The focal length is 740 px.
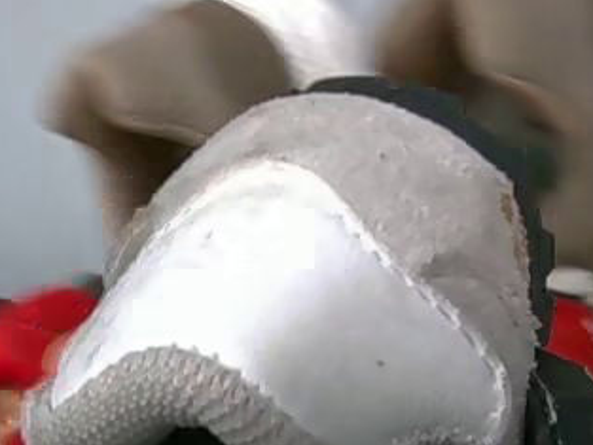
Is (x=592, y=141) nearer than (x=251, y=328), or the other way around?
(x=251, y=328)

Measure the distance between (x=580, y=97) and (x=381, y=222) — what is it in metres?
0.129

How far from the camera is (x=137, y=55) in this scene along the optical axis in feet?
0.826

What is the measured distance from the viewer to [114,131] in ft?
0.862

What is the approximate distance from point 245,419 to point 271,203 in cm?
1.7

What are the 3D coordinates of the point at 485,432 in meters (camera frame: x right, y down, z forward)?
(0.017, 0.018, 0.062)

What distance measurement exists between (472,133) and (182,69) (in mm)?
179

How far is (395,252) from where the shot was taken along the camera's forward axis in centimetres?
6.2

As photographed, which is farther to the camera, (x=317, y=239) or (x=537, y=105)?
(x=537, y=105)

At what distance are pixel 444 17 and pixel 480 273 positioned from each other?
4.72 inches

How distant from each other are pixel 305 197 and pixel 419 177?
1.5cm

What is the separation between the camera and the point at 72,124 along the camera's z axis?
26.0 cm

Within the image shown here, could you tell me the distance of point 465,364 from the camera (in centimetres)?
6.1

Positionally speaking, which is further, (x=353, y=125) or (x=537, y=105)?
(x=537, y=105)

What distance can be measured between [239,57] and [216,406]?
0.214 metres

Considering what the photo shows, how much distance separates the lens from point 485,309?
2.60 inches

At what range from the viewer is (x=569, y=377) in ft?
0.241

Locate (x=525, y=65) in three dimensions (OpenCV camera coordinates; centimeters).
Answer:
(5.3, -3.6, 16.9)

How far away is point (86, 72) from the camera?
0.249 meters

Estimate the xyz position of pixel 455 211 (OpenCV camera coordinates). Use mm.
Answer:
(15, -1, 71)

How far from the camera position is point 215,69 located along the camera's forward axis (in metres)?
0.255
